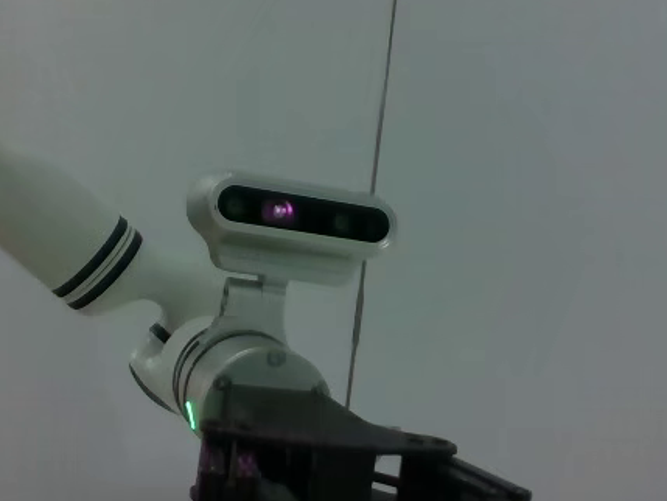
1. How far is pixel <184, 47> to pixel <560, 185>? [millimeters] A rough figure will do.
336 mm
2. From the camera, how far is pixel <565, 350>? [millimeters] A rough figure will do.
821 mm
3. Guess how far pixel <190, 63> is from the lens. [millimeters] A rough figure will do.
769 mm
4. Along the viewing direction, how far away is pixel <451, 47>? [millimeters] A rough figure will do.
791 mm
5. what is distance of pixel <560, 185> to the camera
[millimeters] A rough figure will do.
809 mm
